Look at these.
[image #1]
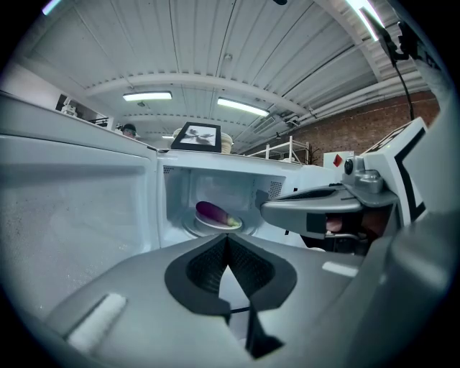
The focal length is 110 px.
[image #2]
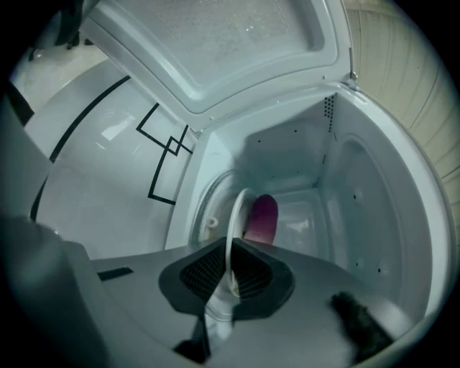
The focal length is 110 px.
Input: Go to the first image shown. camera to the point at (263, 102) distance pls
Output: 7.4 feet.
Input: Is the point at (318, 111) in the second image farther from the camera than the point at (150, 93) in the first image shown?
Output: No.
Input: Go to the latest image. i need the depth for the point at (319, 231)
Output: 0.7 feet.
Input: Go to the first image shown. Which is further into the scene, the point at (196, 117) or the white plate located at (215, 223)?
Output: The point at (196, 117).
